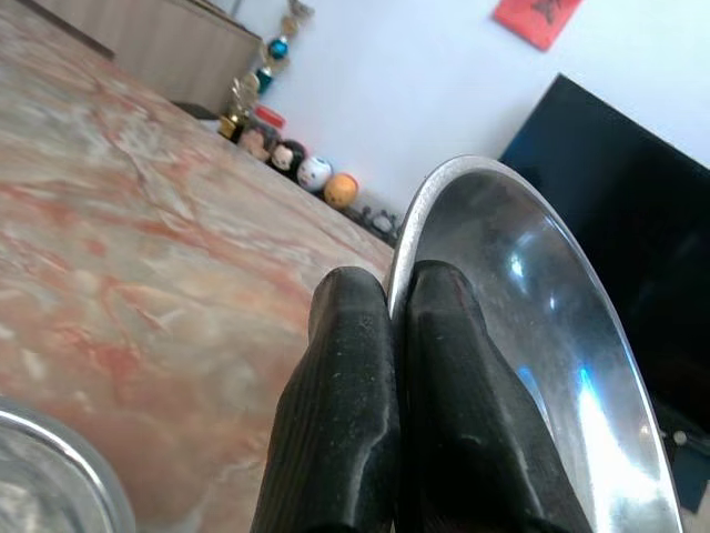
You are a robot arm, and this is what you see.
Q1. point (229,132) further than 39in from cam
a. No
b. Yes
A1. b

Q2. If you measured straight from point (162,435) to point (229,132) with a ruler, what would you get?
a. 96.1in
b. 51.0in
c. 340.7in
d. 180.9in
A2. b

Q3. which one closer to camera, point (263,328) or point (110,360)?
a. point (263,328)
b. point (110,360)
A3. b

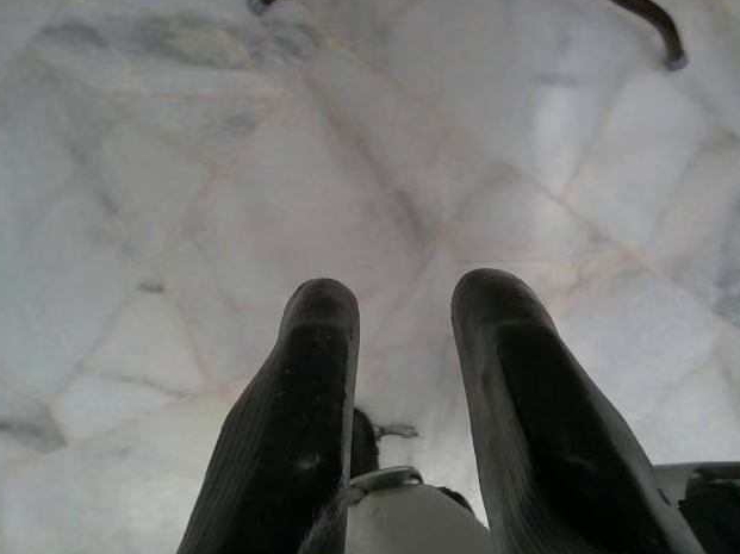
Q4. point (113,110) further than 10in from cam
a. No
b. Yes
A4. b

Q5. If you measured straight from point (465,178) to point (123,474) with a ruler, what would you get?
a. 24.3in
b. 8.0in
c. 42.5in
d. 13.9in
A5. a

